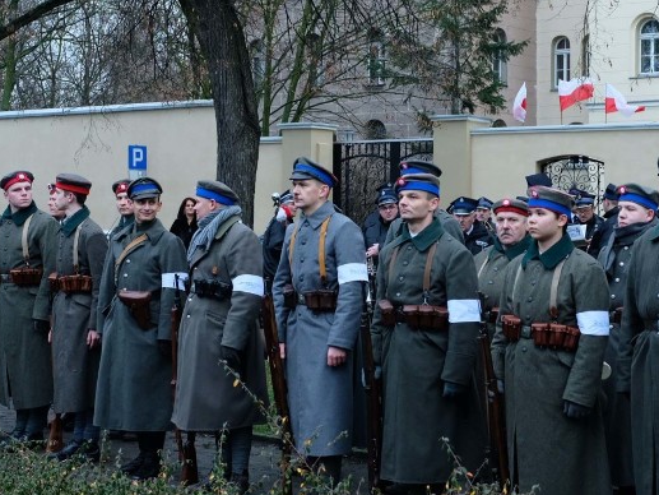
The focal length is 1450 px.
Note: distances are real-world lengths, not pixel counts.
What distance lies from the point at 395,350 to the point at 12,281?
3960 mm

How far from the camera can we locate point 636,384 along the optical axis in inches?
270

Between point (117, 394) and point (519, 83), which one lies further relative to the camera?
point (519, 83)

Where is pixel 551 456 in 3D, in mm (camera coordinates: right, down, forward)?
(1074, 1008, 6973)

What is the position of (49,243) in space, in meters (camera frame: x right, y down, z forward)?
(-2.02, -0.03, 10.46)

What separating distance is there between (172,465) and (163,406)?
9.68ft

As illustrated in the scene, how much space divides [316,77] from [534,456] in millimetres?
25753

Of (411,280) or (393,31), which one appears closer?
(411,280)

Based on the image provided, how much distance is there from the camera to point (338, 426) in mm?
8268

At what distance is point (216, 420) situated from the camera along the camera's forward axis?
875cm

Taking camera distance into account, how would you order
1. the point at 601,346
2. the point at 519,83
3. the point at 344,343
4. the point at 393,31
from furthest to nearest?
1. the point at 519,83
2. the point at 393,31
3. the point at 344,343
4. the point at 601,346

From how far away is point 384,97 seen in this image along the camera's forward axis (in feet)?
145

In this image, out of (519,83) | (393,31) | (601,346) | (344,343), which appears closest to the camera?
(601,346)

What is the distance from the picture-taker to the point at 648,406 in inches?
266

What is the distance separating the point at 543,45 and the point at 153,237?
49759 mm

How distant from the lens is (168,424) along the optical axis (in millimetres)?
9521

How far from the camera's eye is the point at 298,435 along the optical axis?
27.6 ft

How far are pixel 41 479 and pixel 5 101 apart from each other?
2999 cm

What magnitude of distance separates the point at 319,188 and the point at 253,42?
17398 mm

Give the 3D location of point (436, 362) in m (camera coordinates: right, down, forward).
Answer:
(0.57, 0.61, 7.68)

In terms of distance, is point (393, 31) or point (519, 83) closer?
point (393, 31)

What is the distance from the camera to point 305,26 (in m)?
19.8

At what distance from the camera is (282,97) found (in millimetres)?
39391
